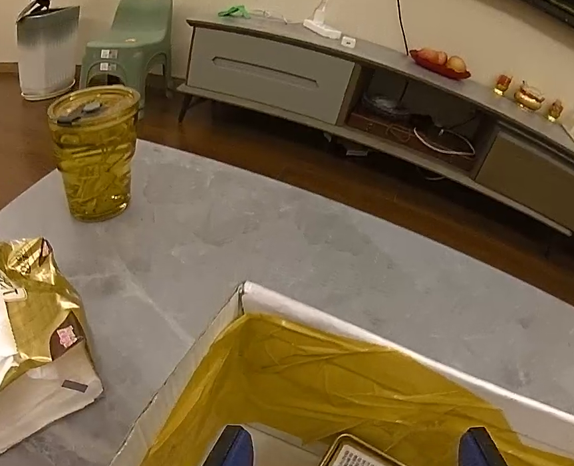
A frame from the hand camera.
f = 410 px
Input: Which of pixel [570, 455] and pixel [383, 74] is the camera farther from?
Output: pixel [383, 74]
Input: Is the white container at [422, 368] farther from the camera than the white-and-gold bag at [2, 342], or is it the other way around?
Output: the white-and-gold bag
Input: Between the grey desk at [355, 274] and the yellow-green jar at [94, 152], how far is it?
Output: 0.261 m
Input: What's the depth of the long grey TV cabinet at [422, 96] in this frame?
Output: 1.513 m
